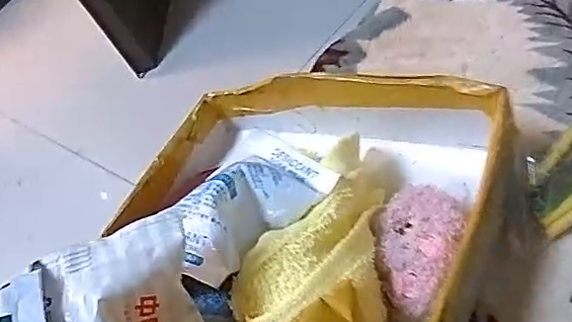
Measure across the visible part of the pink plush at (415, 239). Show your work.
Real size ≈ 4.9 cm
Edges: (388, 298), (440, 188)
Size in the image = √((440 − 388)² + (298 − 188)²) = 122 px
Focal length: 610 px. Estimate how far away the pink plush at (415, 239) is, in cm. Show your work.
Depth = focal length × real size / size in the image = 610 × 4.9 / 122 = 24.5 cm
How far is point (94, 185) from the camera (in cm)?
118.5
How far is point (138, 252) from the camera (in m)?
0.206
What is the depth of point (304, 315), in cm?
20.0
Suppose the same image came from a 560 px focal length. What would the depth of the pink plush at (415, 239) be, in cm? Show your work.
Depth = focal length × real size / size in the image = 560 × 4.9 / 122 = 22.5 cm
